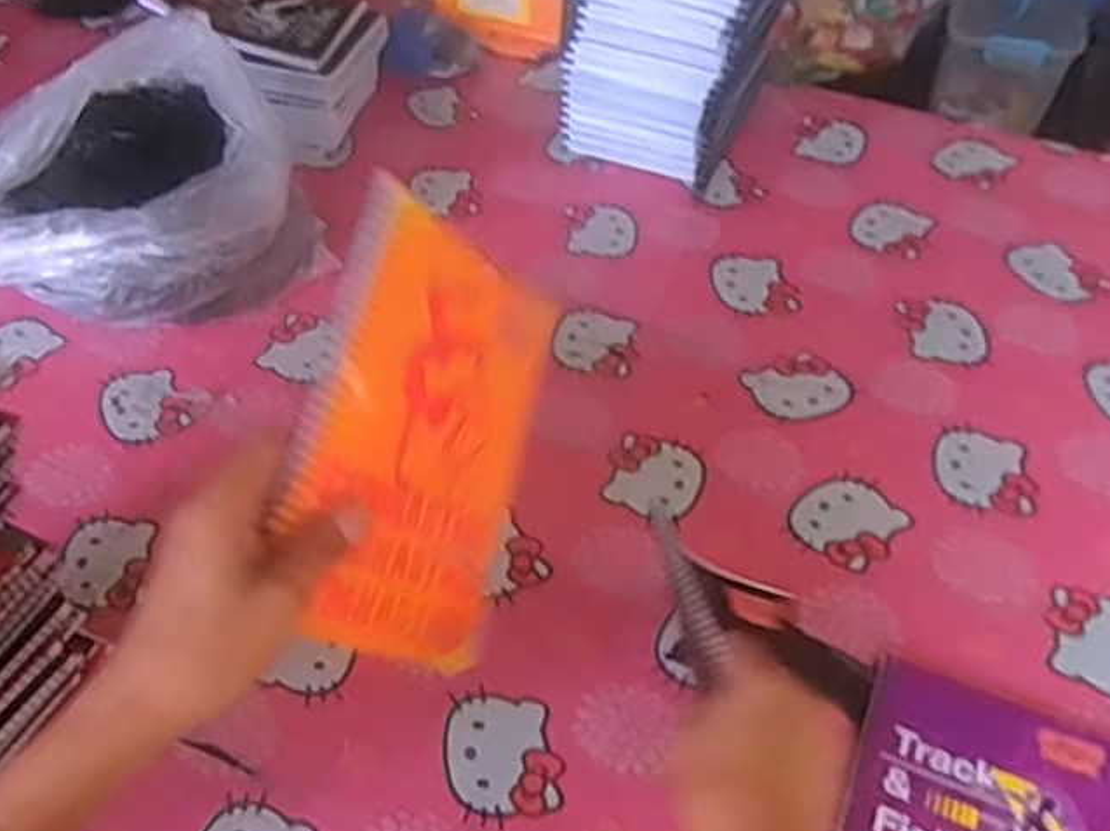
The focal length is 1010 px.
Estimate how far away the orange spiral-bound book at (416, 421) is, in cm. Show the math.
Edges: (468, 239), (359, 654)
Real span ~ 20.7 cm
Apparent span = sqrt((468 - 359)**2 + (654 - 239)**2) = 429 px
Depth = focal length * real span / apparent span = 1010 * 20.7 / 429 = 48.7 cm
